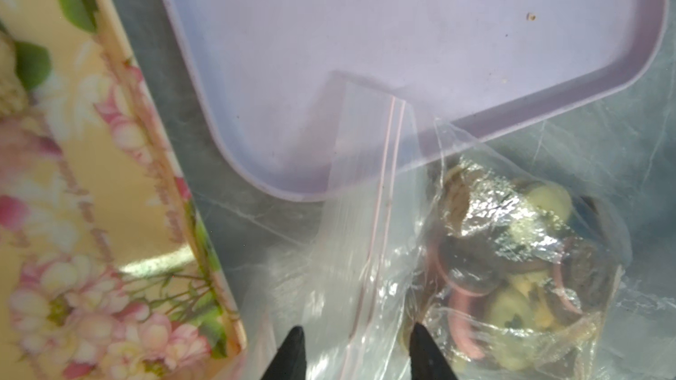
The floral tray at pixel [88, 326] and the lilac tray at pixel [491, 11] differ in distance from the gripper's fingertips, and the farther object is the lilac tray.
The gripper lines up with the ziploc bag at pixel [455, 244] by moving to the right.
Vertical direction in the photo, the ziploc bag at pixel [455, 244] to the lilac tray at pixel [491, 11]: up.
